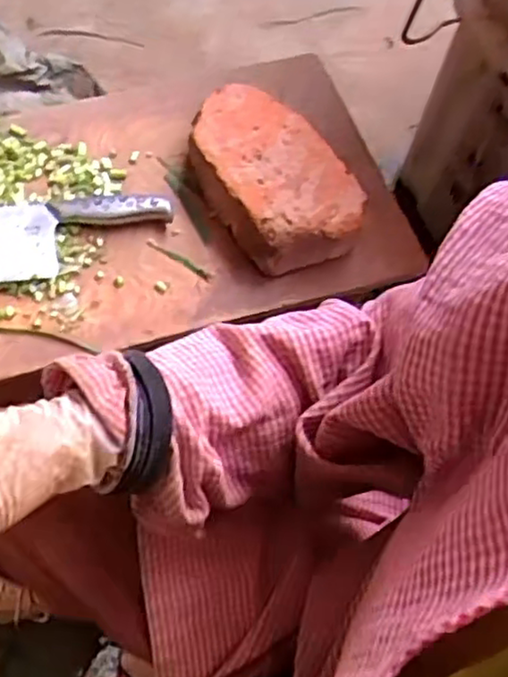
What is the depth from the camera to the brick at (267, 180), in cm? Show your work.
Edges: (206, 99), (336, 258)
Physical span across the view ≈ 20.2 cm
Apparent span = √((336 - 206)² + (258 - 99)²) = 205 px
Focal length ≈ 700 px
Depth = focal length × physical span / apparent span = 700 × 20.2 / 205 = 69.0 cm
